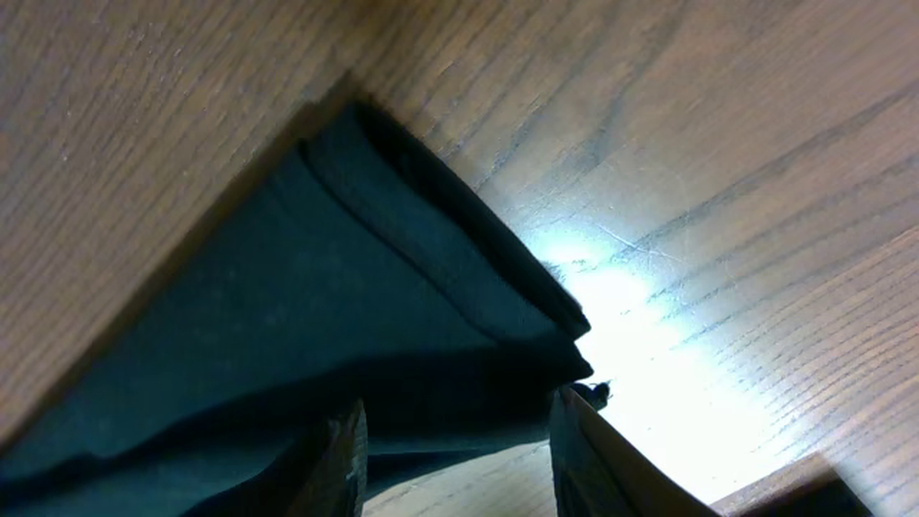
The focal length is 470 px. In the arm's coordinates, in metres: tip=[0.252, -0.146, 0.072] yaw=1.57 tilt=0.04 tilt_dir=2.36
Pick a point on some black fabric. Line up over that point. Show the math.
Black fabric: at (362, 292)
Spot straight below the gripper: (450, 265)
Gap right in the picture ≈ -0.033 m
Gap up in the picture ≈ -0.011 m
Picture right, in the arm's axes = (cos(yaw), sin(yaw)) = (cos(1.57), sin(1.57)) = (0.001, 1.000)
Picture up, in the arm's axes = (-sin(yaw), cos(yaw)) = (-1.000, 0.001)
Move = gap right × picture right + gap up × picture up = -0.033 × (0.001, 1.000) + (-0.011) × (-1.000, 0.001) = (0.011, -0.033) m
Goal = tip + move = (0.252, -0.146) + (0.011, -0.033) = (0.263, -0.179) m
Length of the move = √(0.011² + (-0.033)²) = 0.035 m
Lined up to begin with (within 0.02 m)? 0.035 ≥ 0.02, so no
